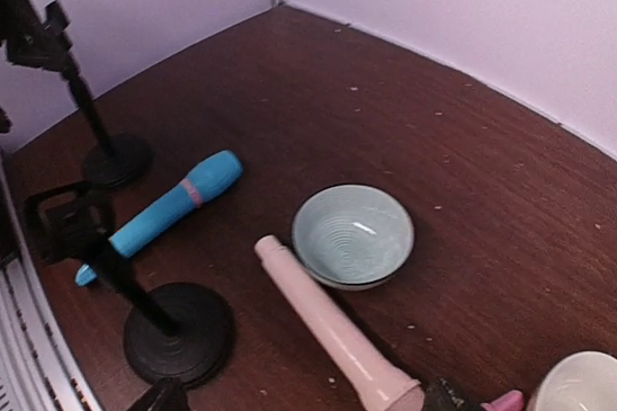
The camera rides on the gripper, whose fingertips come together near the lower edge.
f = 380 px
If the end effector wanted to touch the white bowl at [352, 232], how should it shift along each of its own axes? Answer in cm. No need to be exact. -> You'd move 5 centimetres right, 10 centimetres down and 28 centimetres forward.
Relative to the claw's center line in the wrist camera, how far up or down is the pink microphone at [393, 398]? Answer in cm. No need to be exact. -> Just 16 centimetres down.
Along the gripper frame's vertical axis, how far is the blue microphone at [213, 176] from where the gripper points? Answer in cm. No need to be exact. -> You'd move 7 centimetres down.
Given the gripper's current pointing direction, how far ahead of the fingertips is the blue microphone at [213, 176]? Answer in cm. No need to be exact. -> About 34 centimetres.
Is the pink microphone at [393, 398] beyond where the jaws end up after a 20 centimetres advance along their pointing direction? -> no
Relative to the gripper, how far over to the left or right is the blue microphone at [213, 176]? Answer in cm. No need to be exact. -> About 10 centimetres left, I think.
